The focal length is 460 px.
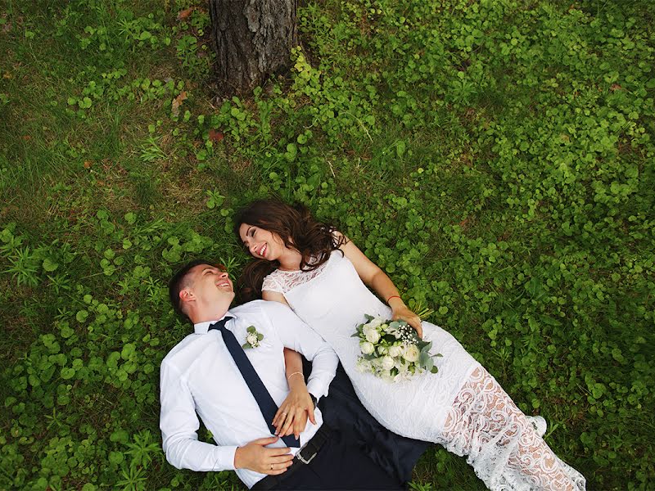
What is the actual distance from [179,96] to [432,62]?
9.53ft

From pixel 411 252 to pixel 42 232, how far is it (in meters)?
3.69

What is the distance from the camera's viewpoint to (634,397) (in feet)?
13.6

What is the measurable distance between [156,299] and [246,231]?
114 centimetres

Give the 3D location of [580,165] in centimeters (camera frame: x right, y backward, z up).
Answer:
(273, -497, 86)

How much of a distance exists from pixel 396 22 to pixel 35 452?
5751mm

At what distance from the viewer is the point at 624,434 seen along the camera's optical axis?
161 inches

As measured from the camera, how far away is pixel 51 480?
3.83 m

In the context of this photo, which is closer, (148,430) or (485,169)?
(148,430)

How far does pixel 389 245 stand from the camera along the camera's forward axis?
4841 millimetres

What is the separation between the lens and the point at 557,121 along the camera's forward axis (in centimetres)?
514

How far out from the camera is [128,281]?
446 cm

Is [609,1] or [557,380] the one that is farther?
[609,1]

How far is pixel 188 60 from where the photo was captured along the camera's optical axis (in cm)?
512

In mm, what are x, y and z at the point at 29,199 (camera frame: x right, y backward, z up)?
(-3006, -4595, 467)

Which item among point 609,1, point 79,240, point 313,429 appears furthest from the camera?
point 609,1

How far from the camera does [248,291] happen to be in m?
4.40

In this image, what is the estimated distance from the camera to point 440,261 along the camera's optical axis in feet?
15.4

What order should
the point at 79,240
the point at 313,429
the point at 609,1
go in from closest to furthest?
the point at 313,429 → the point at 79,240 → the point at 609,1

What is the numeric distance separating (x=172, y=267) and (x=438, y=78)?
360 cm

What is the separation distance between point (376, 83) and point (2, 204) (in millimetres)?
4157

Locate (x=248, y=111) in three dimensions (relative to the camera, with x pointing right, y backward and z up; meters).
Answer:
(-0.87, -5.01, 1.46)

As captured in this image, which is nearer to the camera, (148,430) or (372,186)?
(148,430)
